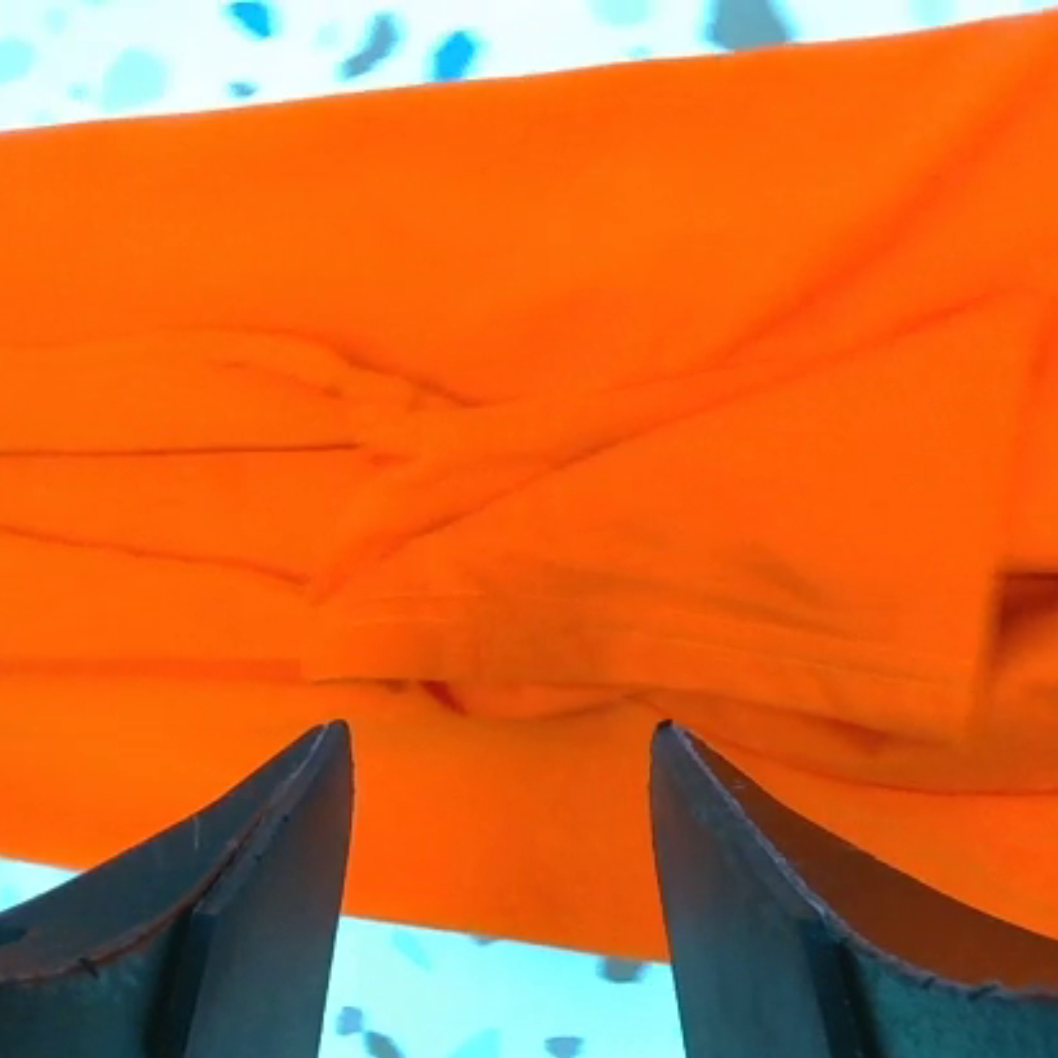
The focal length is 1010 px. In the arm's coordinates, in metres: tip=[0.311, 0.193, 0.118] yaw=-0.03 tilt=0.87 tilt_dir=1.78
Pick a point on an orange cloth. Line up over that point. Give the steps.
Orange cloth: pixel (828, 409)
Going straight down, the gripper lands at: (606, 696)
Offset right in the picture ≈ 0.048 m
Offset up in the picture ≈ 0.062 m
Picture right, in the arm's axes = (cos(yaw), sin(yaw)) = (cos(-0.03), sin(-0.03)) = (1.000, -0.030)
Picture up, in the arm's axes = (-sin(yaw), cos(yaw)) = (0.030, 1.000)
Move = offset right × picture right + offset up × picture up = 0.048 × (1.000, -0.030) + 0.062 × (0.030, 1.000) = (0.050, 0.061) m
Goal = tip + move = (0.311, 0.193) + (0.050, 0.061) = (0.361, 0.254) m
Distance to move = √(0.050² + 0.061²) = 0.079 m
Already lined up (within 0.02 m)? 0.079 ≥ 0.02, so no
